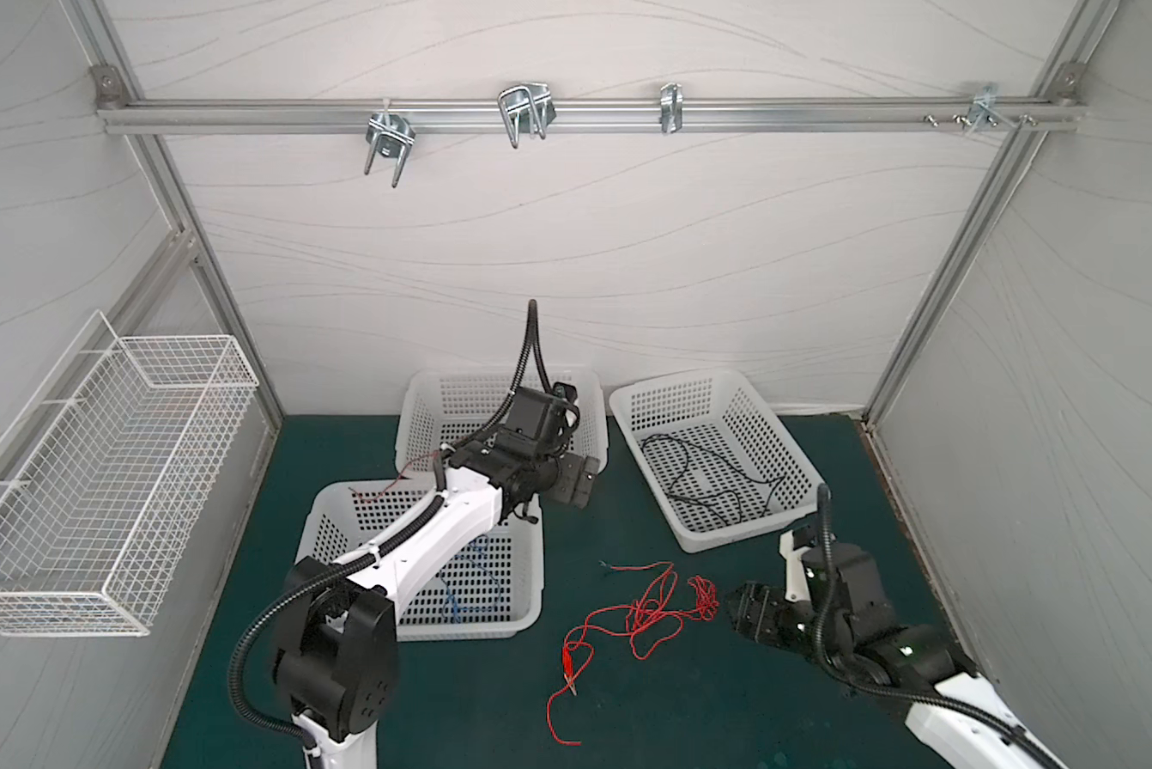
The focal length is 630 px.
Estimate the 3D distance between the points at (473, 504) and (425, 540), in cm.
6.7
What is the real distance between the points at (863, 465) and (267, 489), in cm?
110.7
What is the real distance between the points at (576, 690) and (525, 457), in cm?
38.1
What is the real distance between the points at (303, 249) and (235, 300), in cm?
17.0
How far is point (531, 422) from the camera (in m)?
0.70
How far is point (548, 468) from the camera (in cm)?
77.2
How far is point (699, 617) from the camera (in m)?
0.96
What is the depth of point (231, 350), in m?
0.77
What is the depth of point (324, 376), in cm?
118.1
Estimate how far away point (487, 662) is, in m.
0.92
